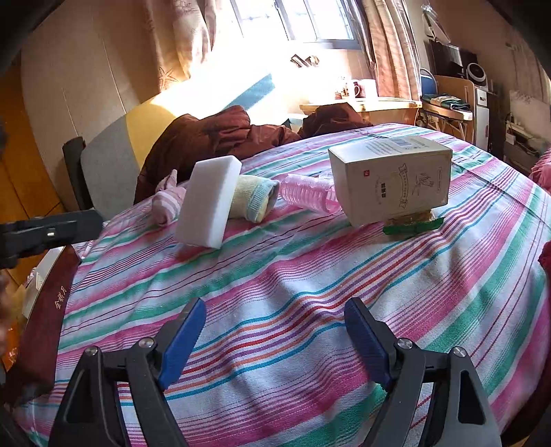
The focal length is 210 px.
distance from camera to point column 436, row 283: 0.107 m
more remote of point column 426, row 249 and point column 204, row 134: point column 204, row 134
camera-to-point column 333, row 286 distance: 0.133 m
